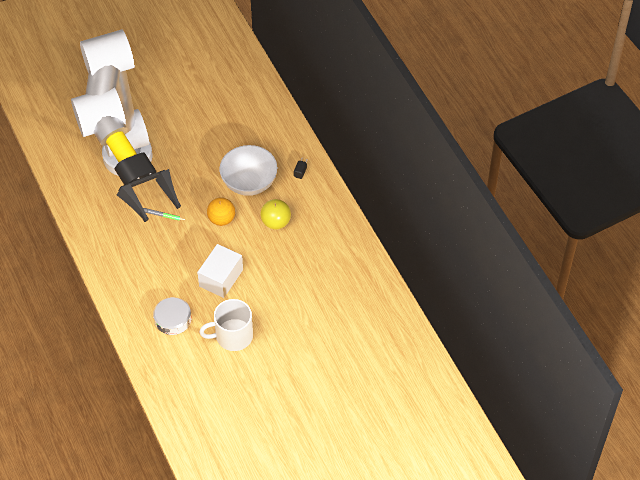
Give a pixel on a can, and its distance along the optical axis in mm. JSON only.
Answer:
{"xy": [172, 316], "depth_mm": 3440}

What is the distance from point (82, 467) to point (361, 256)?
1182 mm

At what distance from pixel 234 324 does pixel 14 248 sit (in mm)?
1419

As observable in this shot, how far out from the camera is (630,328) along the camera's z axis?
14.744ft

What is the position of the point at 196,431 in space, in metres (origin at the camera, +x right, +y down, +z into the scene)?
(-0.270, 0.419, 3.317)

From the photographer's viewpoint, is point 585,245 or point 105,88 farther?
point 585,245

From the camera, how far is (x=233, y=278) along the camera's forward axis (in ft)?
11.522

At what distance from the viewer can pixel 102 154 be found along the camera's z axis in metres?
3.702

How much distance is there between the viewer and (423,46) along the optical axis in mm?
5113

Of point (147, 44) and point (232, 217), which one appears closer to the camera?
point (232, 217)

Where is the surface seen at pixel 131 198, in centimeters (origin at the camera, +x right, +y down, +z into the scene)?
(-41.8, -9.2, 336.1)

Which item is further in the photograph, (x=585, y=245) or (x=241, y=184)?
(x=585, y=245)

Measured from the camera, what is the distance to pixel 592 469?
3332 mm

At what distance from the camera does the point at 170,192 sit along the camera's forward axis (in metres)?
3.422

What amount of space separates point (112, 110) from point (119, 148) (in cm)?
8.8

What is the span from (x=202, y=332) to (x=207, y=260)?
188mm

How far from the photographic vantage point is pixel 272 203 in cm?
357.8

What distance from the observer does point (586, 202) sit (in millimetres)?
4187

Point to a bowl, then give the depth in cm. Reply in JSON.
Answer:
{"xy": [248, 170], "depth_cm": 370.8}
